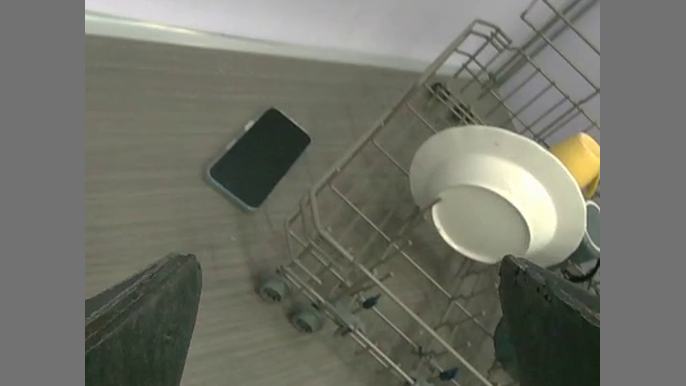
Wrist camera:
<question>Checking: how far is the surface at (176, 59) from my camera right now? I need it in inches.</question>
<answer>approximately 25.1 inches</answer>
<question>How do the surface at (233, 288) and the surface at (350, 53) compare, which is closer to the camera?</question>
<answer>the surface at (233, 288)</answer>
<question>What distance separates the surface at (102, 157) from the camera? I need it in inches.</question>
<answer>approximately 21.0 inches</answer>
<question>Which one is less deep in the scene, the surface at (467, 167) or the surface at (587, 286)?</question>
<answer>the surface at (467, 167)</answer>
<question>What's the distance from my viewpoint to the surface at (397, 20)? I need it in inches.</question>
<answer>approximately 31.8 inches</answer>
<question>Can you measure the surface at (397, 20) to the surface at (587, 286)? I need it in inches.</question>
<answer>approximately 19.9 inches</answer>
